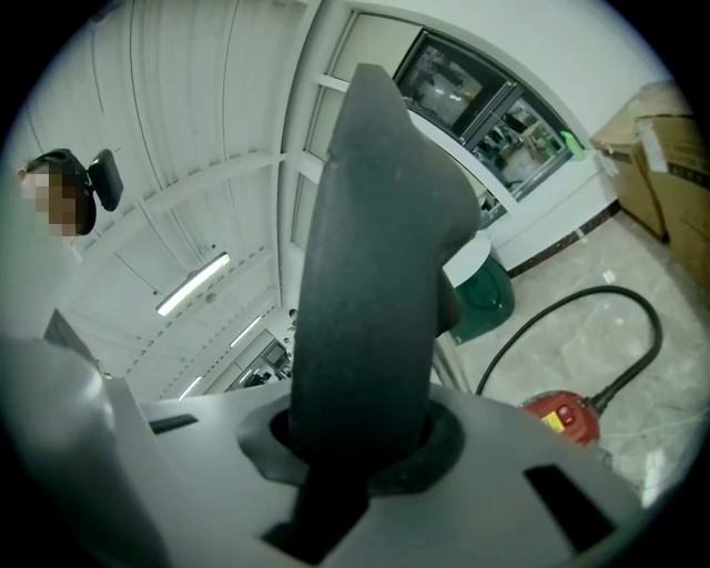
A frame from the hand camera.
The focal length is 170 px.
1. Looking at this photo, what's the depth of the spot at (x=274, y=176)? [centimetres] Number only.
177.2
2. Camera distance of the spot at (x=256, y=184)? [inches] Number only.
71.2
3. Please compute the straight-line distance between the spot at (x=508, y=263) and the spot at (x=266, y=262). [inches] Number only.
157.9
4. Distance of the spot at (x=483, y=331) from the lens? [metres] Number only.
1.068
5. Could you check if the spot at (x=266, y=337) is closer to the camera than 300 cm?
no
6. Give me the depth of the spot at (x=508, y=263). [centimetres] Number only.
111.8
